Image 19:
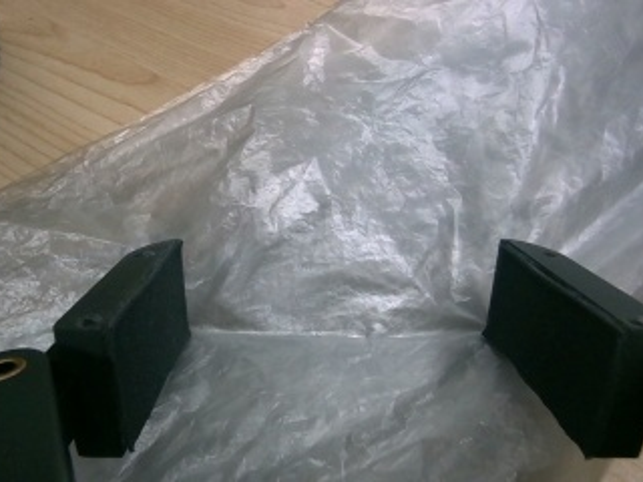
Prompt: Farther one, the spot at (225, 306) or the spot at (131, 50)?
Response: The spot at (131, 50)

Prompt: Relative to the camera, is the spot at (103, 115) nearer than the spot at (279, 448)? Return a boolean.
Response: False

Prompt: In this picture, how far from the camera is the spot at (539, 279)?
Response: 7.6 centimetres

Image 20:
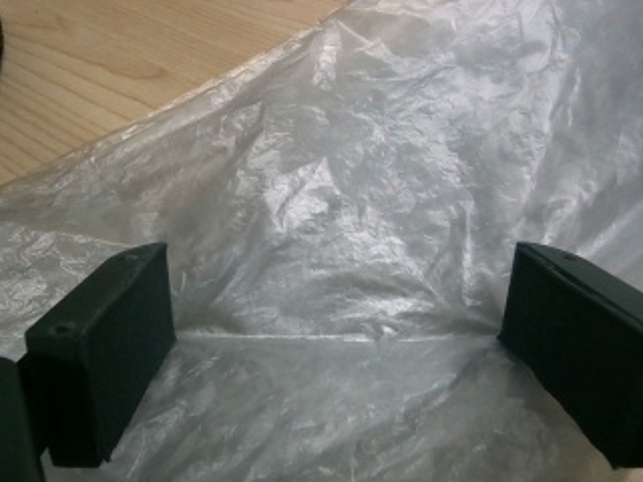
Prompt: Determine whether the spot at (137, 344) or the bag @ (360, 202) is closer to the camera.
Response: The spot at (137, 344)

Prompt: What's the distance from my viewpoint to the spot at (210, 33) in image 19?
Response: 15.9 centimetres

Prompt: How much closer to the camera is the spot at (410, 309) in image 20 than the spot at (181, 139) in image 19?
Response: 2.7 centimetres

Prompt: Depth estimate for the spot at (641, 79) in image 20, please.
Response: 14.4 centimetres

